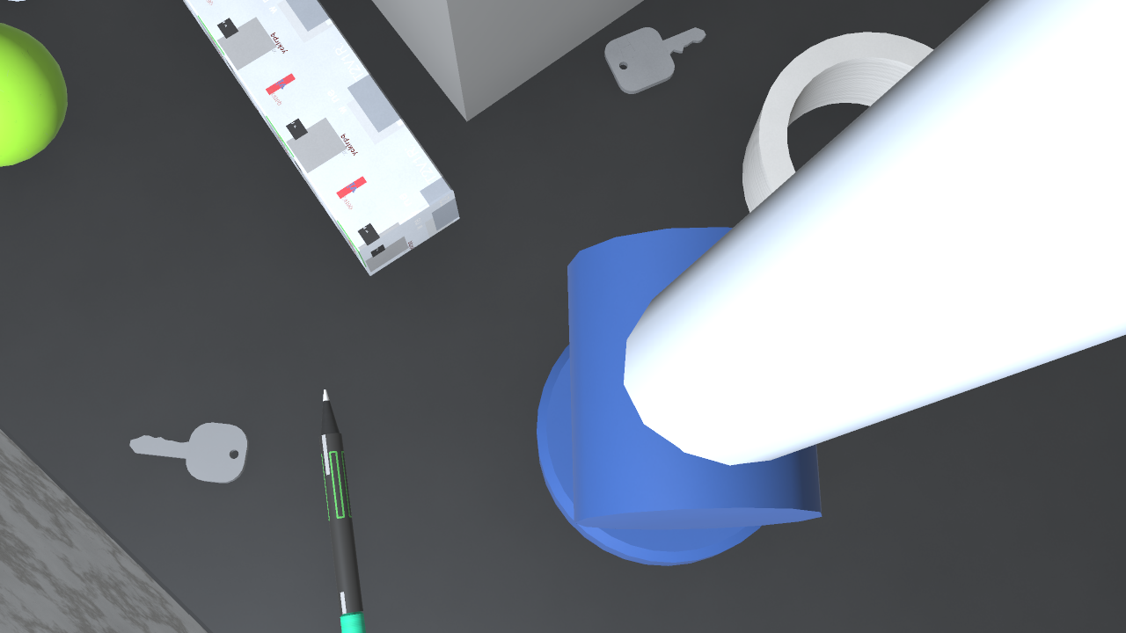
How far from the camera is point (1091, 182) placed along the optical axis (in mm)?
180

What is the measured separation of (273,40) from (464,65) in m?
0.089

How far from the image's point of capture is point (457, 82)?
54.6cm

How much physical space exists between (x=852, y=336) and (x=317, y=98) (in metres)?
0.343

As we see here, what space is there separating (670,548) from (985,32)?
33.1cm

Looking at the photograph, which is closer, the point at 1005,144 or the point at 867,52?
the point at 1005,144

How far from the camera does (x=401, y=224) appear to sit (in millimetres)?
532

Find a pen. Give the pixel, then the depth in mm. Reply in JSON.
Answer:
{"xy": [340, 523], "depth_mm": 529}

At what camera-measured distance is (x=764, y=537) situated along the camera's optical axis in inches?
21.20

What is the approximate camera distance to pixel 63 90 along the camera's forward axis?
557 millimetres

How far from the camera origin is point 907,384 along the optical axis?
26.8cm

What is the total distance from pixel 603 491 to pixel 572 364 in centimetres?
5.1

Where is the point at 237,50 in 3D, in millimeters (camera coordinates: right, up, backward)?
(-143, 116, -549)

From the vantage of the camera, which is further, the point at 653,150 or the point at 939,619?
the point at 653,150

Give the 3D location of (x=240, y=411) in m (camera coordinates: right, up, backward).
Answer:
(-0.141, -0.041, -0.550)

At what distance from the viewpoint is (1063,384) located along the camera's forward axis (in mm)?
556

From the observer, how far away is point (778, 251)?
27.8 centimetres

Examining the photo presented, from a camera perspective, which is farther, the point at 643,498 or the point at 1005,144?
the point at 643,498
